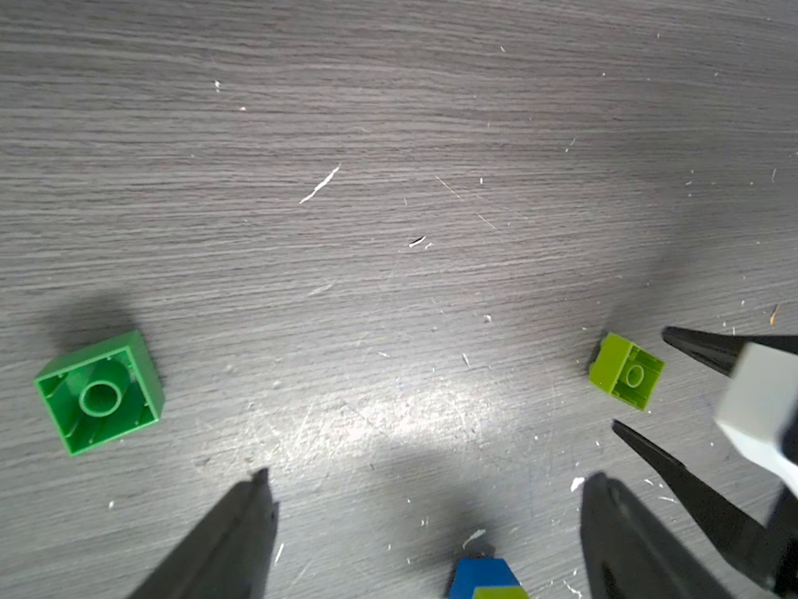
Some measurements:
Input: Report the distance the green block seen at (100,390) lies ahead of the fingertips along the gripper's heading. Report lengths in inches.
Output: 2.9 in
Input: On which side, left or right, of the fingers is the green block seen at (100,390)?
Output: left
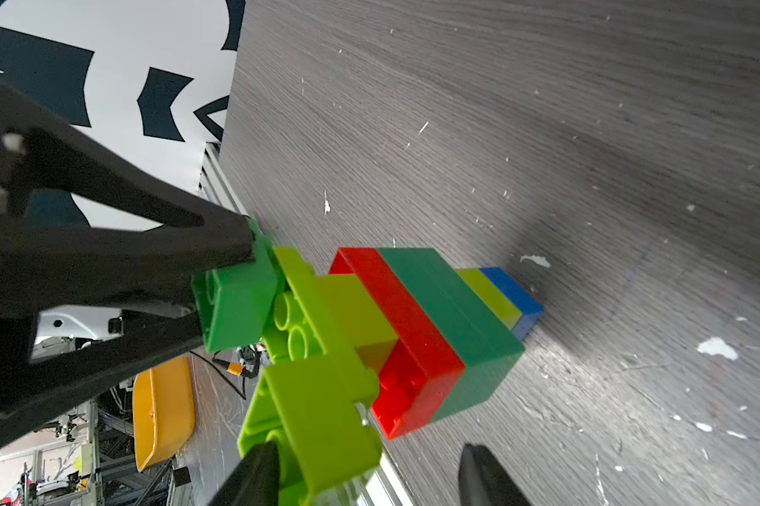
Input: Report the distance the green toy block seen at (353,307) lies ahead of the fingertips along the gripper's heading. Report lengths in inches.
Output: 1.8 in
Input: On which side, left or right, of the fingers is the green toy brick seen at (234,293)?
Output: left
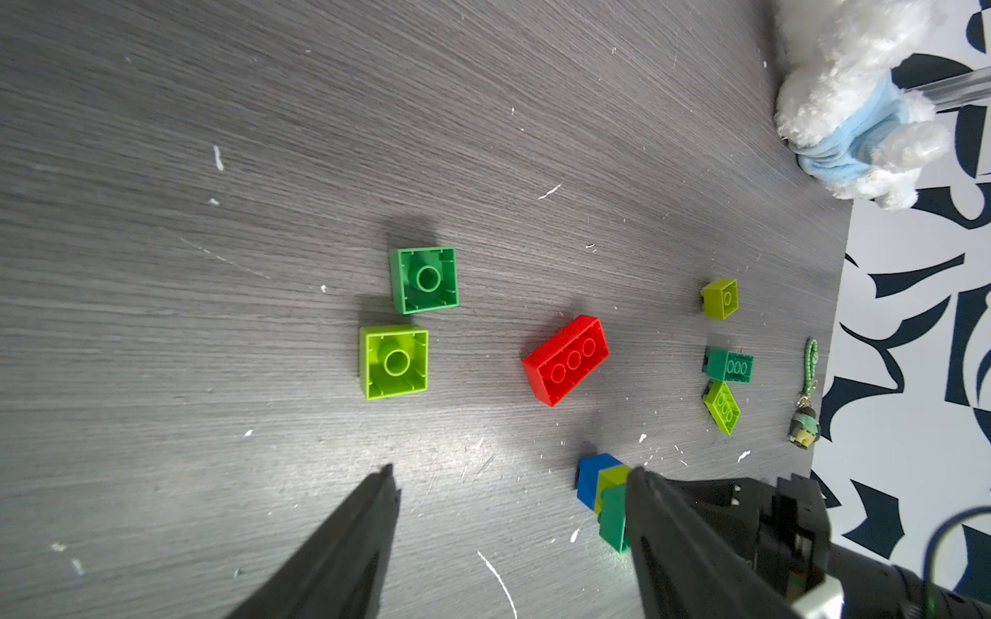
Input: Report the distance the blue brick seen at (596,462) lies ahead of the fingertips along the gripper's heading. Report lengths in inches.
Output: 5.3 in
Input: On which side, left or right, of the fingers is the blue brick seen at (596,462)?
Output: right
